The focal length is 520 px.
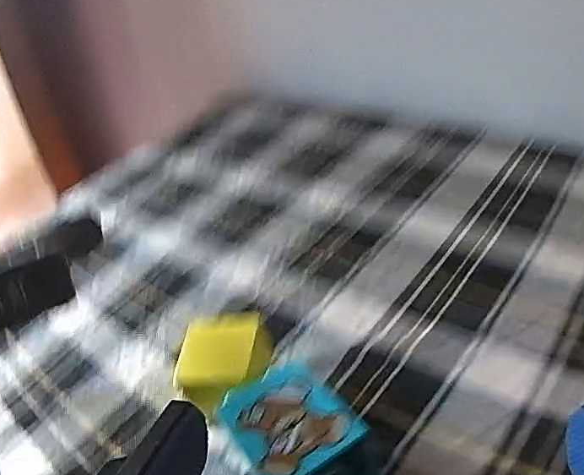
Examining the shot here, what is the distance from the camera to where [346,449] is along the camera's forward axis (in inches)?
4.89

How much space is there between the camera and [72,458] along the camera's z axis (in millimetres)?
176

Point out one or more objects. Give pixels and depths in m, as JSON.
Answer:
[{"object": "yellow cube", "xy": [219, 352], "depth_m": 0.173}, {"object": "teal picture-faced cube", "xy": [294, 444], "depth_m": 0.128}]

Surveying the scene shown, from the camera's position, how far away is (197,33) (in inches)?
18.23

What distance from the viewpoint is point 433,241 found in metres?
0.234

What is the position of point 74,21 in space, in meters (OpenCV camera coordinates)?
(-0.295, -0.280, 0.600)

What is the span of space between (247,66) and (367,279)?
0.287 m

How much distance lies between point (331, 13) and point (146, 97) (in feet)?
0.976

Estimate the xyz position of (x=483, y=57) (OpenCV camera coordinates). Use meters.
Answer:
(0.116, -0.114, 0.296)

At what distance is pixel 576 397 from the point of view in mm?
147

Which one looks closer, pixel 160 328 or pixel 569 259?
pixel 569 259

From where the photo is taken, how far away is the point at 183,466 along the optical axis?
9.8 centimetres

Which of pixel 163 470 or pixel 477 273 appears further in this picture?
pixel 477 273

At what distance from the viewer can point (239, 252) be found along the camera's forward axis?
0.261 metres

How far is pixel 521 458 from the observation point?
0.136m

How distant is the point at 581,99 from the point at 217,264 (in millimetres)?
227

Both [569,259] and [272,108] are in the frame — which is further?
[272,108]

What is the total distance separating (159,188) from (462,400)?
0.834 ft
